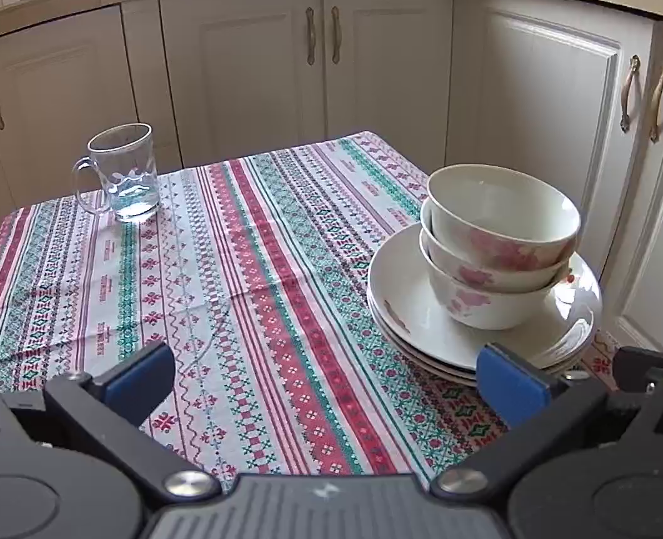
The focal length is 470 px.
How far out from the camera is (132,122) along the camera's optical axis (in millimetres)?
985

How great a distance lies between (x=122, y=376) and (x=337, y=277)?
316 mm

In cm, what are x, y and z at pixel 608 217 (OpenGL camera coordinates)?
(55.9, 9.5, -81.4)

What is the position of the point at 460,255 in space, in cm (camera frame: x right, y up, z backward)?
(7.9, 0.8, -28.0)

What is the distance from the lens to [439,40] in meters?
1.13

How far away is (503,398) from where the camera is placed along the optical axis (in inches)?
4.96

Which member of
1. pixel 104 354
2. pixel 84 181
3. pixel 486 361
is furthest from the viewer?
pixel 84 181

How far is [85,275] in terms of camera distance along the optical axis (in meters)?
0.43

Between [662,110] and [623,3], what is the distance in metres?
0.20

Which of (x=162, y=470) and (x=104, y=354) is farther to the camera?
(x=104, y=354)

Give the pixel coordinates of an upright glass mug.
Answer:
[125,176]

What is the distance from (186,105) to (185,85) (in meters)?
0.05

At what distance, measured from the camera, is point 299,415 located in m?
0.30

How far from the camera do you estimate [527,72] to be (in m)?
0.92

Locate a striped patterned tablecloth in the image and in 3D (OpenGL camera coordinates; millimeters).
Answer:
(238,267), at (-89, 2, -441)

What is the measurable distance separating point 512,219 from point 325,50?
894mm

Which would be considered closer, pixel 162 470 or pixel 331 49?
pixel 162 470

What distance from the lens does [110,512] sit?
0.05 metres

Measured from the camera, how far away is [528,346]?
312 millimetres
